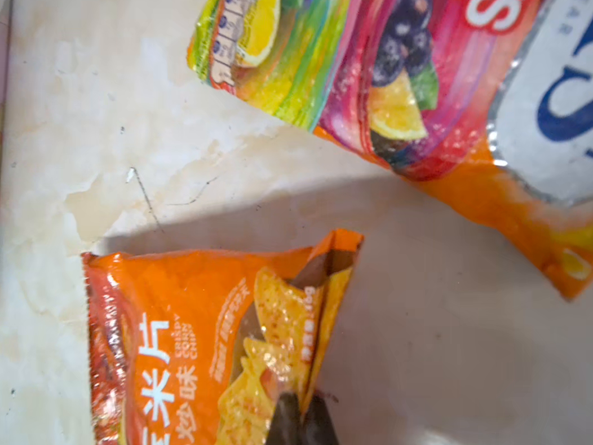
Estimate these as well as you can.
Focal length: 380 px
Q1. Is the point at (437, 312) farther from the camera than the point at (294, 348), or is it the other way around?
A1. the point at (437, 312)

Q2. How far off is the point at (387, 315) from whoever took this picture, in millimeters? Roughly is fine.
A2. 128 mm

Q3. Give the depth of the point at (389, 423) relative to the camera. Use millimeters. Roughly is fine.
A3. 130 mm

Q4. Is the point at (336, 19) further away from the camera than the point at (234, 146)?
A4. no

